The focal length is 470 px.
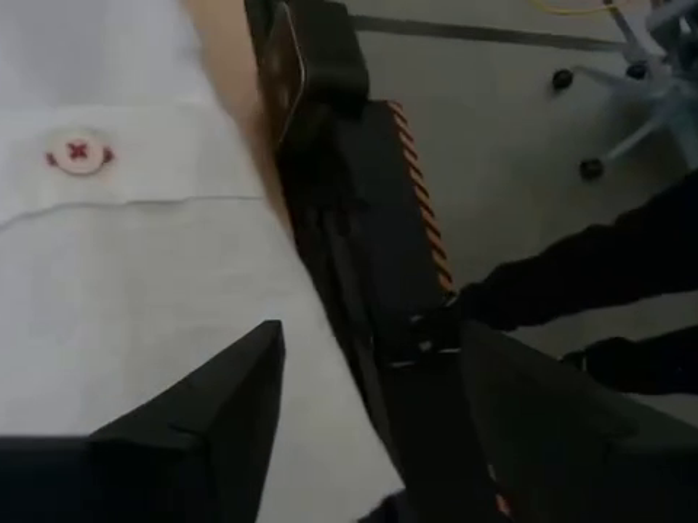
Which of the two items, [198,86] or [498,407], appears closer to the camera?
[498,407]

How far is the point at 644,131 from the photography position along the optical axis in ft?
4.560

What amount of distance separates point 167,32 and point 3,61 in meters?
0.069

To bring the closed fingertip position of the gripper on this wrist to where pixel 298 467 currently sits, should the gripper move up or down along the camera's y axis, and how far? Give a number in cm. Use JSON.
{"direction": "down", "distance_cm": 4.6}

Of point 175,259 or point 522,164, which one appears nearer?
point 175,259

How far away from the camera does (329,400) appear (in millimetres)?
161

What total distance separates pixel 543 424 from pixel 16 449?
0.069 m

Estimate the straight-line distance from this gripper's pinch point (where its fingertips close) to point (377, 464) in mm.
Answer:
66

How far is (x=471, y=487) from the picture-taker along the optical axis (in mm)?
162

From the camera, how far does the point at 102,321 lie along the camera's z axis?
15.3cm

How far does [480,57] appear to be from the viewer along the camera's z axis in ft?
5.048

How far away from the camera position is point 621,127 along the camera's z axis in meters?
1.582

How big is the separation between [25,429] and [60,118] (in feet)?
0.387

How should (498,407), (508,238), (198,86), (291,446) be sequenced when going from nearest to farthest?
(498,407) < (291,446) < (198,86) < (508,238)

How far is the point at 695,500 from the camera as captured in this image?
0.047 m

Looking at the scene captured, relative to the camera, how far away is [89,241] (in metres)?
0.164

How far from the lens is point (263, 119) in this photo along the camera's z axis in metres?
0.210

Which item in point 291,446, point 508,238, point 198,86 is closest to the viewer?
point 291,446

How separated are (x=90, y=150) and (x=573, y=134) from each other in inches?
62.58

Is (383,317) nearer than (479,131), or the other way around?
(383,317)

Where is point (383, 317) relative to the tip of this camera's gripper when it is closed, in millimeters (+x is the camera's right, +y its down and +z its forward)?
(4, 0, 61)

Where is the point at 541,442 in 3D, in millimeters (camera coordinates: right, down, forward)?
(30, 29, 74)

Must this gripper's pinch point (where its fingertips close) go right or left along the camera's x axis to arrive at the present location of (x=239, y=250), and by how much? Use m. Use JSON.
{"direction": "left", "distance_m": 0.050}

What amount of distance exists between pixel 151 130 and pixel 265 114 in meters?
0.047

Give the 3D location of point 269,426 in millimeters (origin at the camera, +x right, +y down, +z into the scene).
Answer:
(-15, 31, 88)

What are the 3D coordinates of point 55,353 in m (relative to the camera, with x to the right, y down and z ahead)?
(-0.092, 0.029, 0.145)

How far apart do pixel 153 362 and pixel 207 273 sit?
0.036 m
